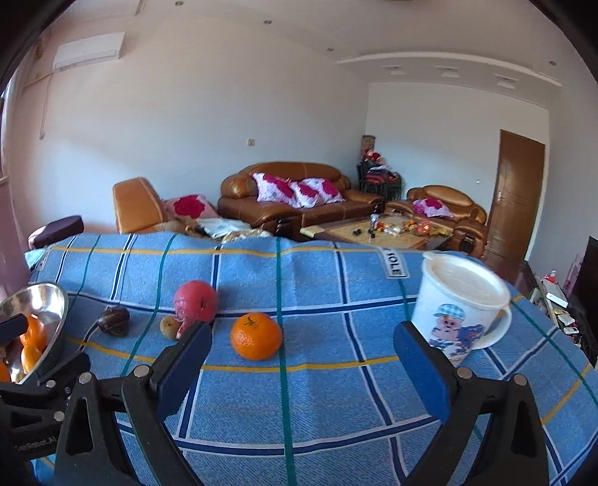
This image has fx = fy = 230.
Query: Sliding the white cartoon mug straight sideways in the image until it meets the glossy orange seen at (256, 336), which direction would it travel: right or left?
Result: left
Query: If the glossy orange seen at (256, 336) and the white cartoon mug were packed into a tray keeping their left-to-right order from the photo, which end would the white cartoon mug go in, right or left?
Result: right
